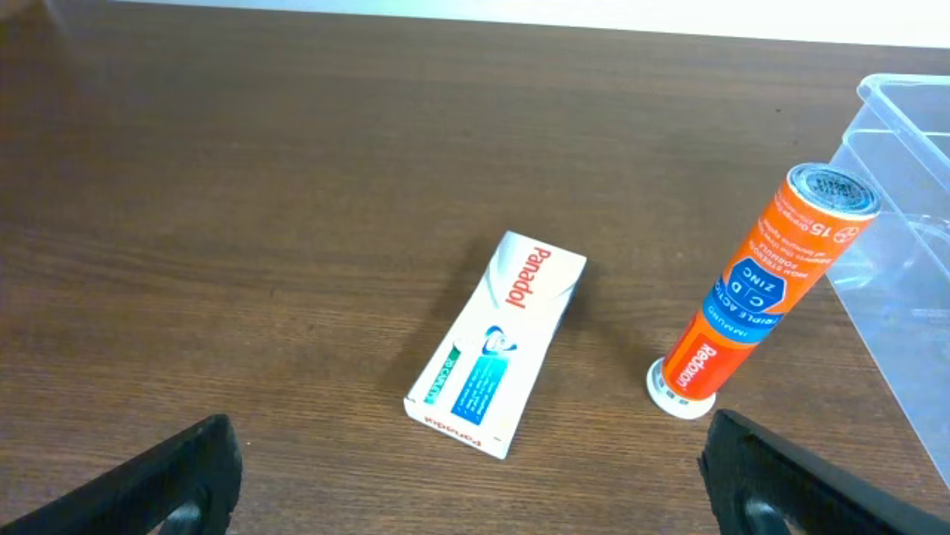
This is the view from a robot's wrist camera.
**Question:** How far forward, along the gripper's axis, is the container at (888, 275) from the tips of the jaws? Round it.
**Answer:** 0.16 metres

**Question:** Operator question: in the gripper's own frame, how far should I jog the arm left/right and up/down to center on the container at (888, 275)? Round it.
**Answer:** right 0.23 metres / down 0.05 metres

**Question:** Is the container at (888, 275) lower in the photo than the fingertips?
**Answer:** no

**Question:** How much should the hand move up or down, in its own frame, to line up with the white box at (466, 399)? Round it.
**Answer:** down 0.08 metres

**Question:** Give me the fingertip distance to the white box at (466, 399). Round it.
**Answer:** 0.12 metres

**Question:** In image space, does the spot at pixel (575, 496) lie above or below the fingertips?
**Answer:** below

